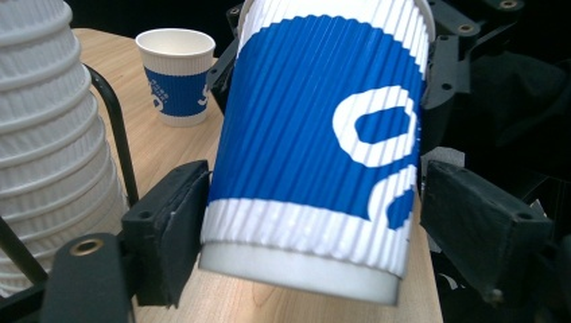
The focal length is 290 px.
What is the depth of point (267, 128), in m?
0.066
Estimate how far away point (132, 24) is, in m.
0.794
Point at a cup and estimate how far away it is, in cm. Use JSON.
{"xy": [187, 66], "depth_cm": 29.3}
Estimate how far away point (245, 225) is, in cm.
6.2
